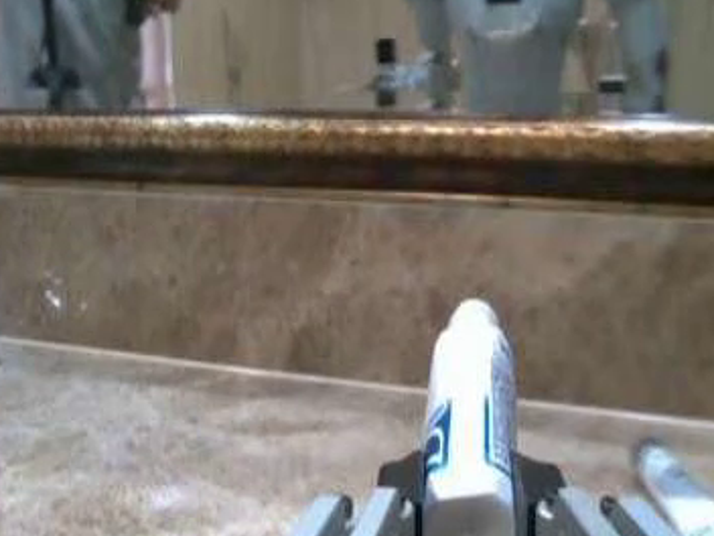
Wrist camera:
the point at x=619, y=437/the point at x=226, y=240 farther from lens - the point at x=226, y=240
depth at the point at x=118, y=502 - 45cm
the point at x=398, y=331 camera distance - 58cm
true distance the point at x=295, y=311 to the point at x=226, y=240 - 8cm
